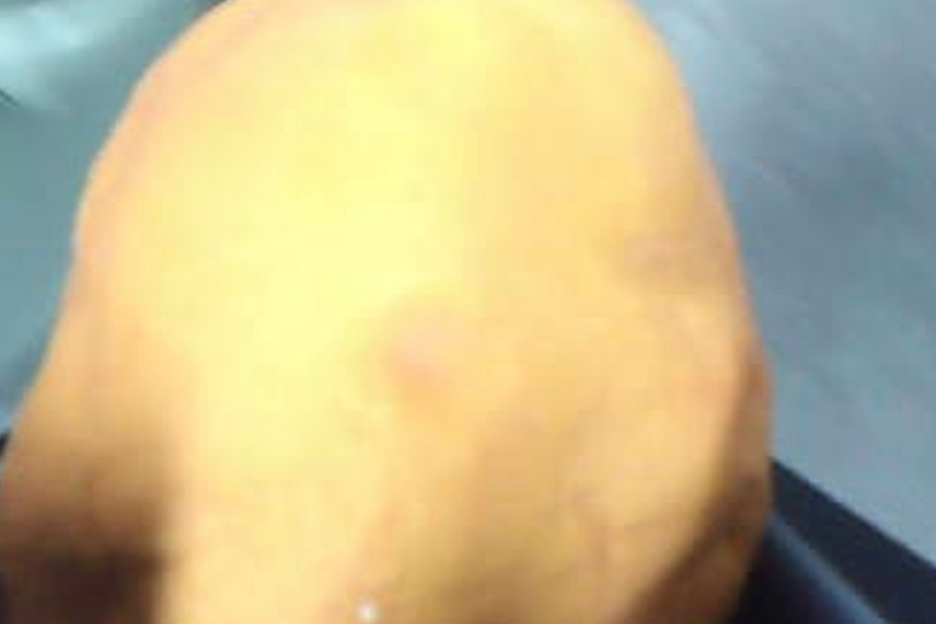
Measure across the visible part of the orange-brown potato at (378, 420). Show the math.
True size ≈ 5.6 cm
Endpoints: (18, 420), (767, 420)
Size in the image = 767 - 18 = 749 px
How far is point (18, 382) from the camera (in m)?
0.315
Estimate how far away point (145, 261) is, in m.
0.090
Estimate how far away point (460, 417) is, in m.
0.081
